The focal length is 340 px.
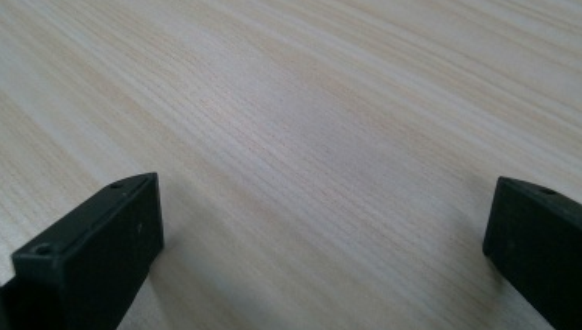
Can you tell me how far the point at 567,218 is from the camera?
0.216ft

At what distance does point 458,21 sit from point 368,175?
8.3 centimetres

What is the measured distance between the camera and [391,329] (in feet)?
0.287

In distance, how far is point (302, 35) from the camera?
0.133 m

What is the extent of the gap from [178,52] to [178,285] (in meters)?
0.086

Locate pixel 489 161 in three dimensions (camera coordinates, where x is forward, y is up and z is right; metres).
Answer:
(0.109, 0.001, 0.064)

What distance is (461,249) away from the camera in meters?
0.097

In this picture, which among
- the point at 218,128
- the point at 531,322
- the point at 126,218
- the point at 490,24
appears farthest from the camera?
the point at 490,24

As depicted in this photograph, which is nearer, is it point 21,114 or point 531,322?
point 531,322

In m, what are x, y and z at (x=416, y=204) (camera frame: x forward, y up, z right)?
(0.103, -0.012, 0.038)

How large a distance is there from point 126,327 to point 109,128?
6.4 cm

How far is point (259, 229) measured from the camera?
0.099 meters

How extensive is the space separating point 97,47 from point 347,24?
0.327 feet

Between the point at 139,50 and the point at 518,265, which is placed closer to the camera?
the point at 518,265

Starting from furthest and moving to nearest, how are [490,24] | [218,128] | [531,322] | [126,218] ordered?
[490,24] → [218,128] → [531,322] → [126,218]

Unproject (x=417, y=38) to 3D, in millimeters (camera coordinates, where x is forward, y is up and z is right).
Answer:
(133, 50, 50)

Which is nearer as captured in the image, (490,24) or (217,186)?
(217,186)

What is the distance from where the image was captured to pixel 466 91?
0.400 ft

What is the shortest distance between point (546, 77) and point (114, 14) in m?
0.172

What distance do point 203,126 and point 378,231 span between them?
0.066 m

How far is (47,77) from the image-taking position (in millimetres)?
123

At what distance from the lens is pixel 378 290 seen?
0.301ft

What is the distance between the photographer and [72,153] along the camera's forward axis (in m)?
0.109
